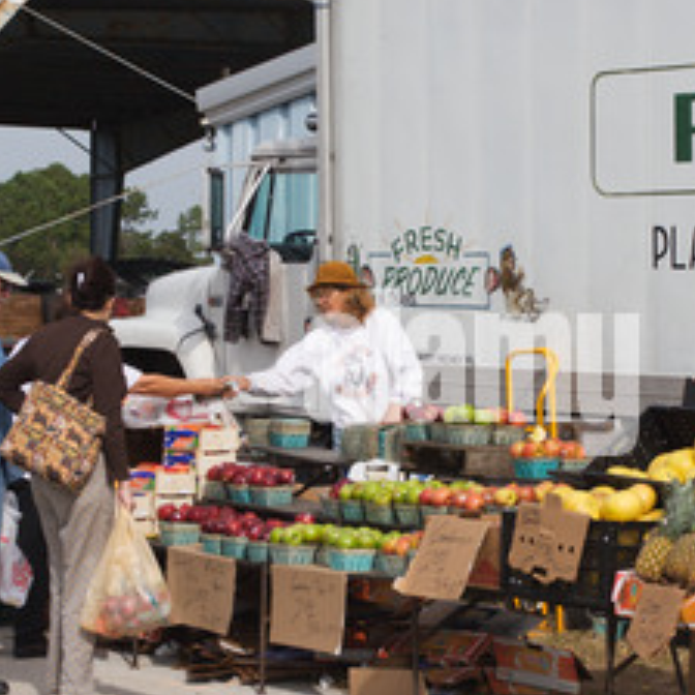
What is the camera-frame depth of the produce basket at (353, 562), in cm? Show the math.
Edges: (323, 560), (375, 560)
True size across the view ≈ 23.7 cm
Size in the image = 375 − 323 = 52 px
Focal length ≈ 2020 px
Distance from the camera = focal length × true size ÷ size in the image = 2020 × 23.7 ÷ 52 = 920.7 cm
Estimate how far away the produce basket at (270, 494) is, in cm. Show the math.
Edges: (251, 497), (294, 495)
True size across the view ≈ 22.1 cm
Size in the image = √((294 − 251)² + (497 − 495)²) = 43 px
Distance from the camera = focal length × true size ÷ size in the image = 2020 × 22.1 ÷ 43 = 1038.2 cm
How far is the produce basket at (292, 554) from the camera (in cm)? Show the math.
Edges: (268, 552), (316, 556)
True size across the view ≈ 23.0 cm
Size in the image = √((316 − 268)² + (556 − 552)²) = 48 px
Distance from the camera = focal length × true size ÷ size in the image = 2020 × 23.0 ÷ 48 = 967.9 cm
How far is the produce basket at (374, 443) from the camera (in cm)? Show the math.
Edges: (337, 443), (402, 442)
True size across the view ≈ 33.7 cm
Size in the image = √((402 − 337)² + (443 − 442)²) = 65 px
Distance from the camera = focal length × true size ÷ size in the image = 2020 × 33.7 ÷ 65 = 1047.3 cm
